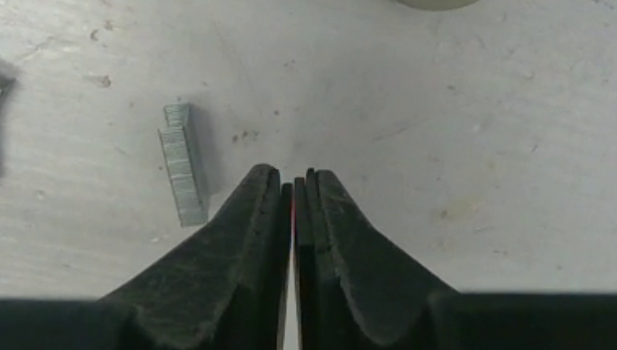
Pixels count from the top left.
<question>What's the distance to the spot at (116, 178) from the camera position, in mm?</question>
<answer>The spot at (116, 178) sits 169 mm from the camera.</answer>
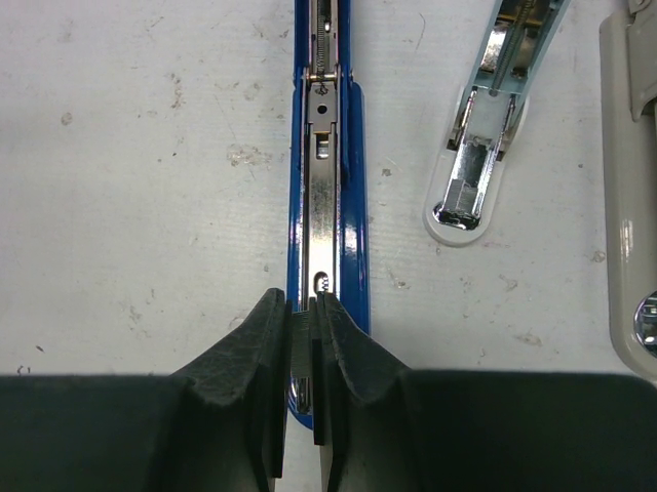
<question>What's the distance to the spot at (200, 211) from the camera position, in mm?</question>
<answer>The spot at (200, 211) sits 210 mm from the camera.</answer>
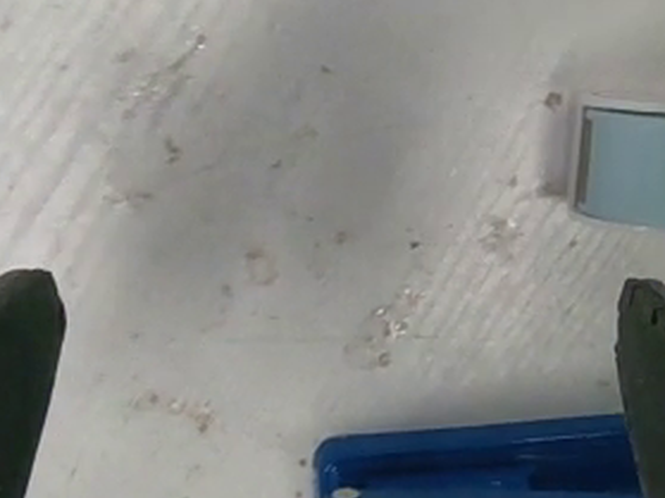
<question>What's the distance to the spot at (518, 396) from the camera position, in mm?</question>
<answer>The spot at (518, 396) sits 248 mm from the camera.</answer>
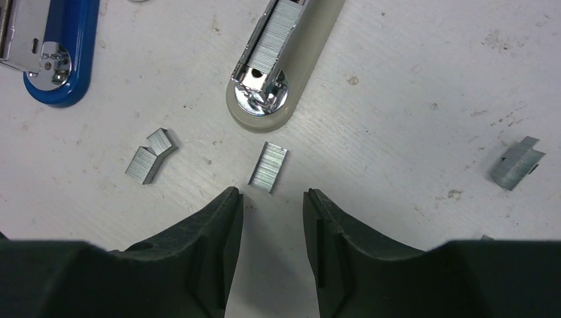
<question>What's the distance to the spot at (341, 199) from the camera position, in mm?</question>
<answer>The spot at (341, 199) sits 151 mm from the camera.</answer>
